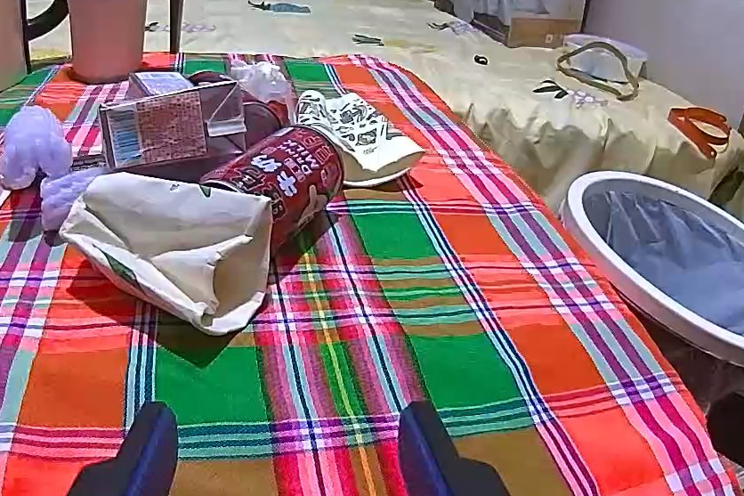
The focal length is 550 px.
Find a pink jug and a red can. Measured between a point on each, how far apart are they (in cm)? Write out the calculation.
Pink jug: pixel (112, 13), depth ≈ 45.9 cm
Red can: pixel (277, 187), depth ≈ 25.4 cm
Difference across the image ≈ 26.2 cm
Depth difference = 45.9 − 25.4 = 20.5 cm
Distance = √(difference across the image² + depth difference²) = √(26.2² + 20.5²) = 33.3 cm
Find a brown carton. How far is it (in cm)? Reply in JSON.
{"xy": [165, 129], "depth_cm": 25.6}
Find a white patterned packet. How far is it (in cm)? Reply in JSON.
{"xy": [361, 138], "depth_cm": 36.8}
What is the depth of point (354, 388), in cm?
21.4
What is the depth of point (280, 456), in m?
0.185
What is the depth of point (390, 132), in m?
0.359
